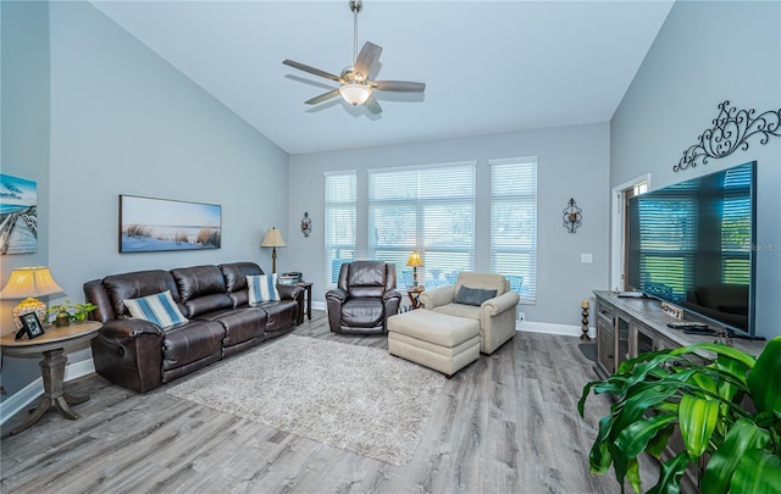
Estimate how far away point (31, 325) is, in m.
2.352
